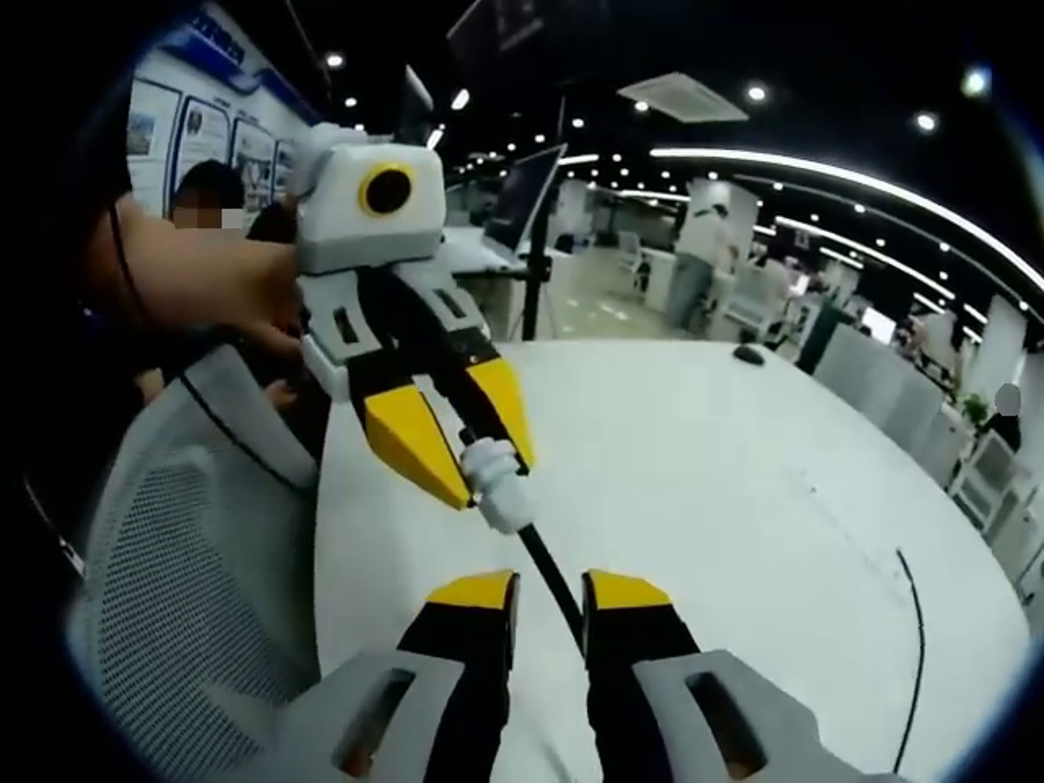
Q: Is the gland seen at (495, 480)'s width under 0.8cm?
A: no
Q: If you measured the gland seen at (495, 480) with a tape, what would you get along its longest side?
A: 3.4cm
Q: Depth estimate for the gland seen at (495, 480), please.
A: 11.1cm
